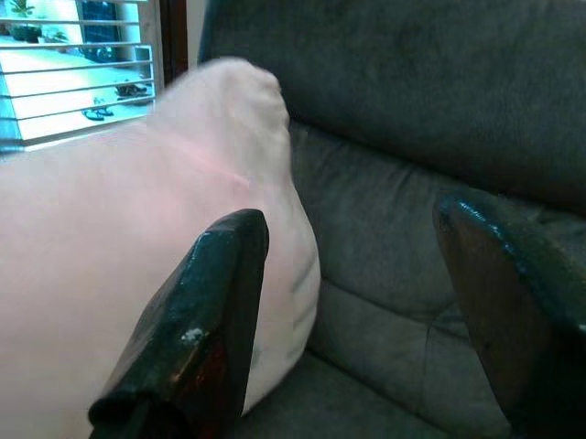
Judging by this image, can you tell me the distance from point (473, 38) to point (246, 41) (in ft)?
0.977

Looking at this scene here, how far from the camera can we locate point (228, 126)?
304mm

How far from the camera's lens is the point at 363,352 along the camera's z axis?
48.6 cm

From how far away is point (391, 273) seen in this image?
46.4cm

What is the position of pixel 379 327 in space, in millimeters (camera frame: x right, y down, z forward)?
(115, 149, 477)

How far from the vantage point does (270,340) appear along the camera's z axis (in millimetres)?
394

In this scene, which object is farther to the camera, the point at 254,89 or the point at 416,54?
the point at 416,54

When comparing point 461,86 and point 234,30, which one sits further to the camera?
point 234,30

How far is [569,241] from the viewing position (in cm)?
39.8

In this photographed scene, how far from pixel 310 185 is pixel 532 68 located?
10.98 inches

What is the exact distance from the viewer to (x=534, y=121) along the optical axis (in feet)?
1.227

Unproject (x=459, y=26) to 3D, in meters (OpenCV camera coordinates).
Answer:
(0.183, -0.204, 0.396)

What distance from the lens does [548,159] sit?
379 millimetres

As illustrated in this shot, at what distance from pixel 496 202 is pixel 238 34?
0.536 metres

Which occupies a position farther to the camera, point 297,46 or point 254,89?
point 297,46

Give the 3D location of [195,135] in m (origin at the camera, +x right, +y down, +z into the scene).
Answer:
(-0.076, -0.061, 0.290)

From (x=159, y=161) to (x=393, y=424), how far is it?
42.1 centimetres

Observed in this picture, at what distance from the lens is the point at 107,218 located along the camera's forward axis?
0.761ft

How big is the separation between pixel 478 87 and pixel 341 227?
0.737 ft

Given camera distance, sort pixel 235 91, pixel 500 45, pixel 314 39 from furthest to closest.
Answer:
pixel 314 39 → pixel 500 45 → pixel 235 91

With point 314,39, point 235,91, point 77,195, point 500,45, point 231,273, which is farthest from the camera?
point 314,39

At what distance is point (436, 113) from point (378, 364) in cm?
32.3

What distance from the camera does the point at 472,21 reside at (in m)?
0.391
